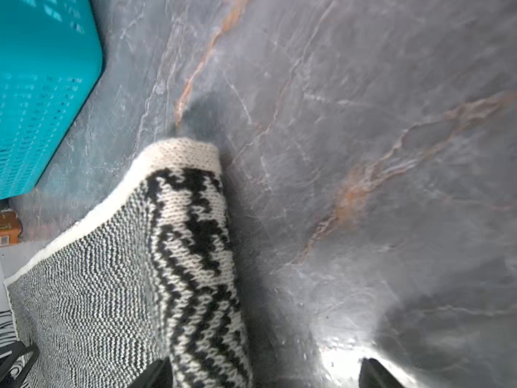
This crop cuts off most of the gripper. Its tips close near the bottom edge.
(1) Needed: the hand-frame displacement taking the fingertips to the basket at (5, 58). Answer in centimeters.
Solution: 15.1 centimeters left, 10.3 centimeters up and 10.7 centimeters forward from the fingertips.
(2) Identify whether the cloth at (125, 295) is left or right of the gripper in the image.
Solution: My answer: left.
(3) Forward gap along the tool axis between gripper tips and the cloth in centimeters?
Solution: Still 10.1 centimeters.
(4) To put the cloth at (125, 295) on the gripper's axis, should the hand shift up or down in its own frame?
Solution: In the gripper's frame, pointing straight at the cloth at (125, 295) requires the gripper to move down.
